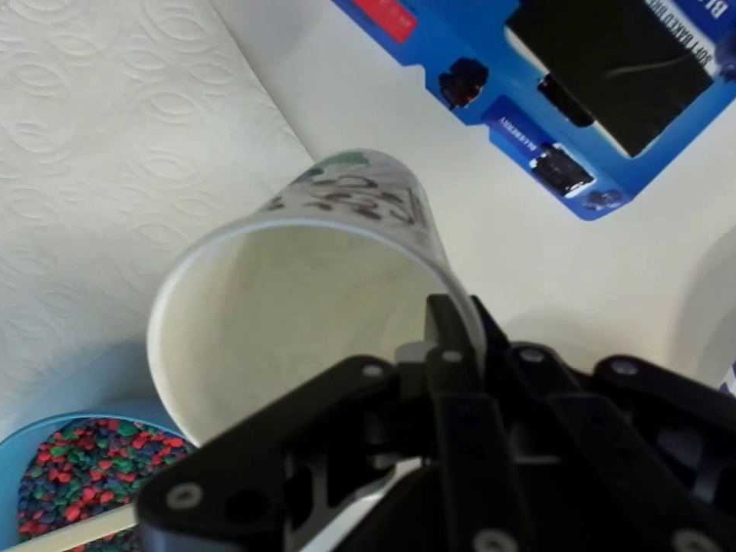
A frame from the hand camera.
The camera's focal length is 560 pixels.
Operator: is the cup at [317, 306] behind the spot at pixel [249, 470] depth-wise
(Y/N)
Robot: Y
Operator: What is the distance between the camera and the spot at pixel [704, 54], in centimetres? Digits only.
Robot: 25.6
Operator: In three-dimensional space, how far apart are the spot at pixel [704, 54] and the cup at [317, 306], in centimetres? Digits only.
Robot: 20.5
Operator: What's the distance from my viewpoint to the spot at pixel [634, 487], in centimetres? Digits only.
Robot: 8.1
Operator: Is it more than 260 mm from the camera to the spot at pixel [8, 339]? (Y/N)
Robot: Y
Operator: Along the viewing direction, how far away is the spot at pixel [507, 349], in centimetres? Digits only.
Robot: 13.6
